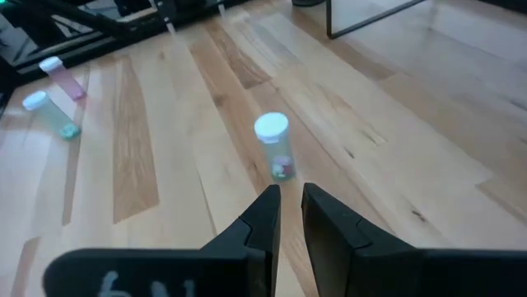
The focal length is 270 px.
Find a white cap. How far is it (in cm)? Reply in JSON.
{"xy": [272, 124], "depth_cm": 20.5}
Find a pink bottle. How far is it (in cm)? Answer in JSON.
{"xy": [52, 66], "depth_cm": 38.0}
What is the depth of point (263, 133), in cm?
20.2
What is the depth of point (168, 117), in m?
0.34
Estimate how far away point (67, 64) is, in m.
0.50
